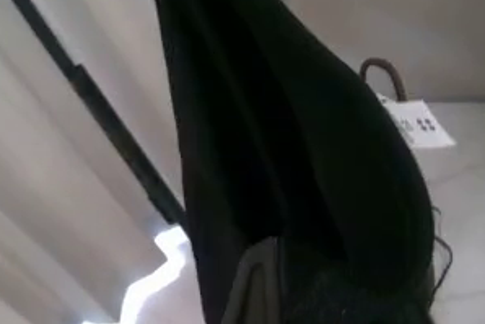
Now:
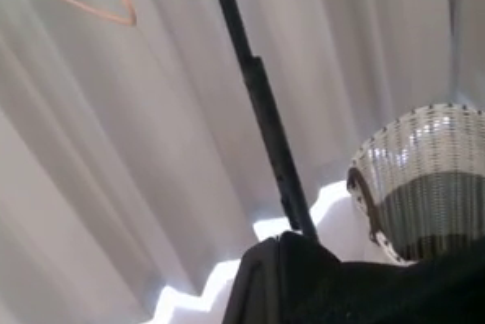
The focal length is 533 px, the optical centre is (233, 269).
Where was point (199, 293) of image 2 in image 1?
[117, 320]
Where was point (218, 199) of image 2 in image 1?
[108, 222]
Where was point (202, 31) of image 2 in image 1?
[41, 63]
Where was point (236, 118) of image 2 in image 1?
[102, 138]
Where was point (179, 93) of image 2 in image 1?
[36, 128]
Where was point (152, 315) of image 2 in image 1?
out of view
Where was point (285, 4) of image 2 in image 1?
[117, 19]
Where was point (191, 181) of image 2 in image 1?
[74, 211]
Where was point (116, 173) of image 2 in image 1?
out of view
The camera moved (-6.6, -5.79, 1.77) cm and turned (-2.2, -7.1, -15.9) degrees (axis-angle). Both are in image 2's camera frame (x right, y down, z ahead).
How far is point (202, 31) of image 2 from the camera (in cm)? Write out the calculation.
In image 1: (41, 63)
Lens distortion: small
Corrected for the turn = (41, 63) rotated by (2.2, 7.1, 15.9) degrees = (174, 10)
Parallax in x = 174 - 202 = -28 px
Pixels from centre = 174 - 233 = -59 px
Depth = (focal length * move right - pixels from centre * move ahead) / parallax = (533 * (-6.6) - (-59) * 1.77) / (-28) = (-3517.8 - (-104.43)) / (-28) = -3413.37 / (-28) = 121.9 cm
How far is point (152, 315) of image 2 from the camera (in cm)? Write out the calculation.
In image 1: out of view, so can't triangulate
Depth ~ 150.8 cm
